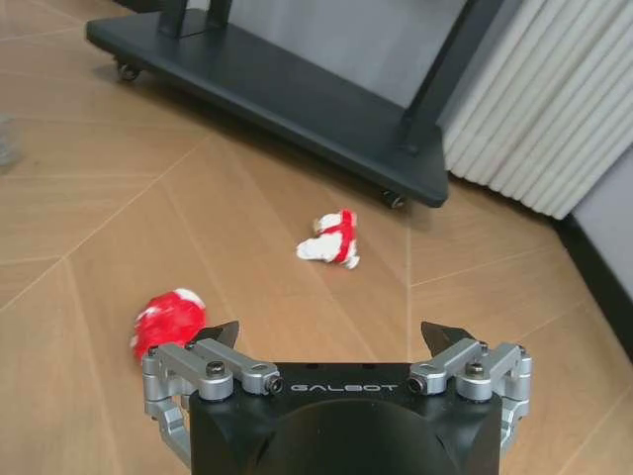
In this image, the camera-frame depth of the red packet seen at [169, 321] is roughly 36.2 cm.
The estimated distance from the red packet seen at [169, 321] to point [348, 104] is 66.4 cm.
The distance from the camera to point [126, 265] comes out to 43.3 cm.
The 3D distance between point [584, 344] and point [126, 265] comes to 73.5 cm.
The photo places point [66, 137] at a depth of 55.9 cm.
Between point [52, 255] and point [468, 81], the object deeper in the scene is point [468, 81].
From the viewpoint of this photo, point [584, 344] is 66.3 cm away.
